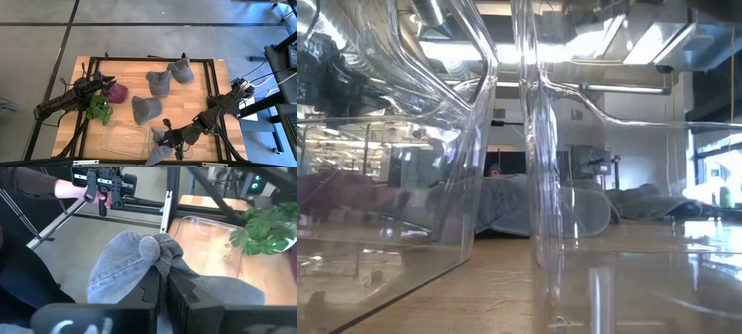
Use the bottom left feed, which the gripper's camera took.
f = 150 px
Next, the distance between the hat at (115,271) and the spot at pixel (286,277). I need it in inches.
19.0
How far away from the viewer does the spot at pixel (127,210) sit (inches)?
26.4
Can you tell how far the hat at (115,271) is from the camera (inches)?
4.5
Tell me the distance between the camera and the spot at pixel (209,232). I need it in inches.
21.3
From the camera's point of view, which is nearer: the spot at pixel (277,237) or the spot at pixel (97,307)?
spot at pixel (97,307)
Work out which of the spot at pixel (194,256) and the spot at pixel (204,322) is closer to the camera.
spot at pixel (204,322)
